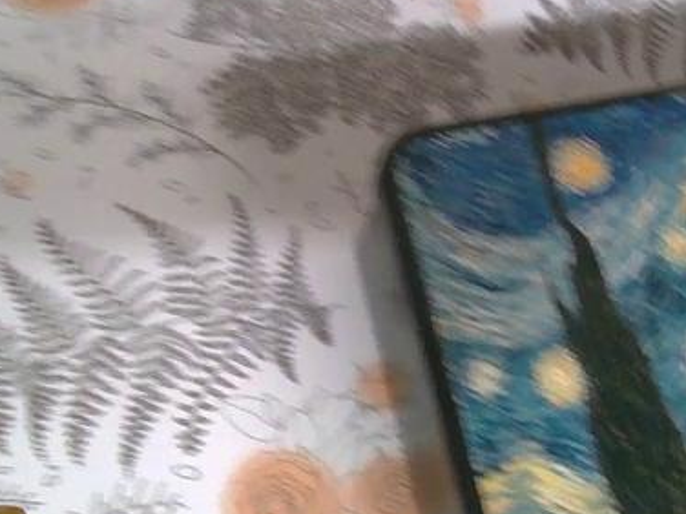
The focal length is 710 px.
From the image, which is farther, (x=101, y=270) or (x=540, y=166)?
(x=101, y=270)

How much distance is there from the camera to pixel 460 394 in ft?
0.61

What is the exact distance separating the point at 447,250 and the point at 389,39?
0.15m

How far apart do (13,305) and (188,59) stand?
0.12m

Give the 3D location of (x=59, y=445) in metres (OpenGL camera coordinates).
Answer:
(-0.101, -0.067, -0.255)

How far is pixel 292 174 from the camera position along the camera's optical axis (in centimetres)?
29.1

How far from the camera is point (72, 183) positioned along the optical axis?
28.2 cm

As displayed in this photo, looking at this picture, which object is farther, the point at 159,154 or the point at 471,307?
the point at 159,154

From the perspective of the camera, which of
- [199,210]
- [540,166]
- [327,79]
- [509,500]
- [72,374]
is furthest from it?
[327,79]

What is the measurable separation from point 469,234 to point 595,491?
7.6cm

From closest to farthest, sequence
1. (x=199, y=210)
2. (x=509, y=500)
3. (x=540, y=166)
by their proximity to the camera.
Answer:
(x=509, y=500) → (x=540, y=166) → (x=199, y=210)

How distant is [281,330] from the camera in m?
0.27

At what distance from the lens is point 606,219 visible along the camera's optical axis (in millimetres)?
204

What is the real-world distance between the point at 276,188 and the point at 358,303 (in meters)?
0.06

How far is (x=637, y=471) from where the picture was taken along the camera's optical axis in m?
0.18

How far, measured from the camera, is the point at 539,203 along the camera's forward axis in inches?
8.00

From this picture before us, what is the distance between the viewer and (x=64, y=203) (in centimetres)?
28.0

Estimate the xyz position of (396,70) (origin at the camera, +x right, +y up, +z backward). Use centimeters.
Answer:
(2.4, 8.1, -30.8)

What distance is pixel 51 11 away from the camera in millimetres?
302

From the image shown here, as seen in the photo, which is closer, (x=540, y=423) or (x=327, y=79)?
(x=540, y=423)

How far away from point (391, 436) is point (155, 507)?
0.289ft

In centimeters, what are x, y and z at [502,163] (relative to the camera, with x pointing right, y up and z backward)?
(4.7, 2.7, -20.6)

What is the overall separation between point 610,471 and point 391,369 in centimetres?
10.4
